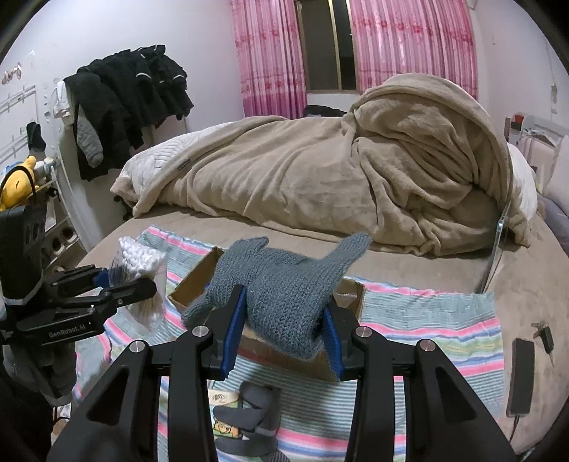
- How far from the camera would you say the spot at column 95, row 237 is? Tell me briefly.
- Maybe 1324 mm.
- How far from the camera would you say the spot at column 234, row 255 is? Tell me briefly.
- Maybe 139 mm.
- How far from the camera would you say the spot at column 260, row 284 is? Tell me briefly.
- Maybe 114 mm.
